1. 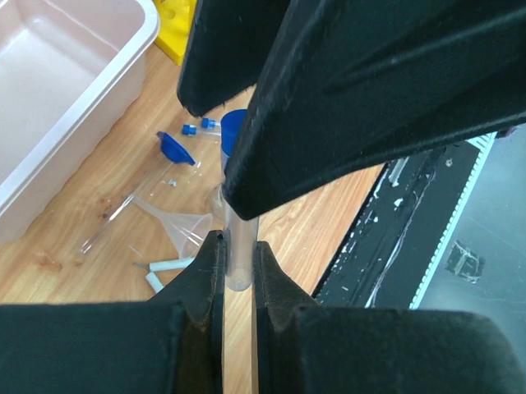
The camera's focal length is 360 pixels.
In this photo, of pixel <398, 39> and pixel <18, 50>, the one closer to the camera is pixel <398, 39>.
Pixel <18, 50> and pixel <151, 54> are 6.3 inches apart.
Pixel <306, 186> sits 3.2 inches from the camera.
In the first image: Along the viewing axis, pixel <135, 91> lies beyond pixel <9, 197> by 6.0 inches.
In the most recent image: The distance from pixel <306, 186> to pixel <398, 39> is 1.3 inches.
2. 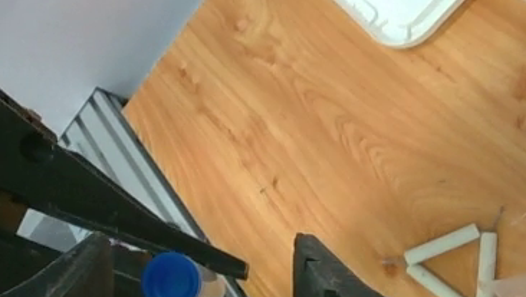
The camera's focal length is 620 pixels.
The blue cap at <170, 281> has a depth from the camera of 6.7 inches.
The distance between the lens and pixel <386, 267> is 19.0 inches.
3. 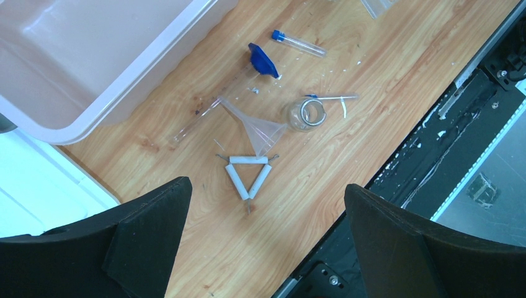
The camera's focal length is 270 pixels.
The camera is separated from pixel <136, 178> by 14.6 inches.
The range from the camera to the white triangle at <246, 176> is 15.4 inches.
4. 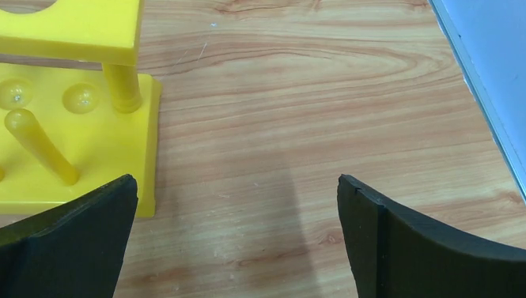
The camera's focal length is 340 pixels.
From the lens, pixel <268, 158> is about 7.9 inches away.
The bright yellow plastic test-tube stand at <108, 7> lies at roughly 4.1 inches from the camera.
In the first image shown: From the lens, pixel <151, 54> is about 18.3 inches away.
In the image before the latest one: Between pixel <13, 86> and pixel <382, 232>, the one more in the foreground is pixel <382, 232>.
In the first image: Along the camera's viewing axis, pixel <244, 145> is 2.9 inches out.
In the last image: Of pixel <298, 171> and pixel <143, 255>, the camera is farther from pixel <298, 171>.
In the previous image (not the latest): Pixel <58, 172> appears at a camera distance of 13.8 inches.
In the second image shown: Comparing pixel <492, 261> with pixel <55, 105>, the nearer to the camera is pixel <492, 261>.
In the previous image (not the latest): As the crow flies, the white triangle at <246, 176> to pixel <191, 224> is 4.2 inches.
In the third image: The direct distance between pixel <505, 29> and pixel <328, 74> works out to 12.6 inches.
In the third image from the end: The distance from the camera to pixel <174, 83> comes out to 26.0 inches.
